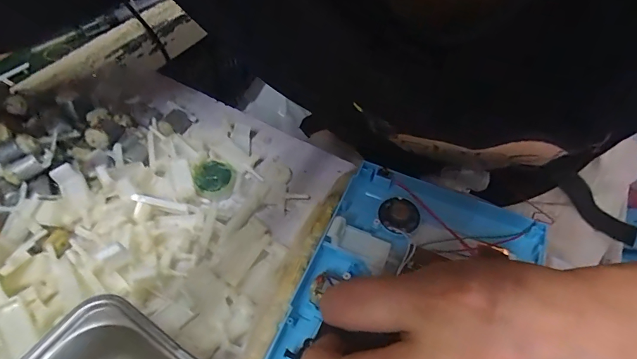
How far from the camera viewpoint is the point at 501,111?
0.212 metres

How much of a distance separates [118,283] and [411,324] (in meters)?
0.204

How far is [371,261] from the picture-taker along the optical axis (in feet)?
0.804

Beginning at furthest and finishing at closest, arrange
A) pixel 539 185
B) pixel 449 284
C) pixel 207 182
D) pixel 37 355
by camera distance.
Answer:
pixel 539 185 > pixel 207 182 > pixel 37 355 > pixel 449 284

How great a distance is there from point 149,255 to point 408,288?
192 mm

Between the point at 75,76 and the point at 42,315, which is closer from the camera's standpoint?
the point at 42,315

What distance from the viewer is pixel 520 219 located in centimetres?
26.4

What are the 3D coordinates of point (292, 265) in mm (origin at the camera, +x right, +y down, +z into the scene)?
(-16, 55, 246)

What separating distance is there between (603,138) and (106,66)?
444 millimetres

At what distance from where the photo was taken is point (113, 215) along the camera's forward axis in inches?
11.19

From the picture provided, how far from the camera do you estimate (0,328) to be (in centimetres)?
22.5

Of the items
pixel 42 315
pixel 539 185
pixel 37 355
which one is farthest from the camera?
pixel 539 185

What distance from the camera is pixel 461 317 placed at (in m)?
0.143

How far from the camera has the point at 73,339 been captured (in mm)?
217

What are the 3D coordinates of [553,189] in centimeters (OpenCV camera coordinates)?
(23.5, 1.0, 38.6)

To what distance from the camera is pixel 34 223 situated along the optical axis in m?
0.279

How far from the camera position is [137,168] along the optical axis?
321 millimetres

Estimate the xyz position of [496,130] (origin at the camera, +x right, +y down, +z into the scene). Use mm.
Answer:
(99, -27, 216)

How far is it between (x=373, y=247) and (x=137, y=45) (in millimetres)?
367

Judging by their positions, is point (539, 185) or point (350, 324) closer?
point (350, 324)

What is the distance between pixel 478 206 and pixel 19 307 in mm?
303

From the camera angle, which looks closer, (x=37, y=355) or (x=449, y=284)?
(x=449, y=284)
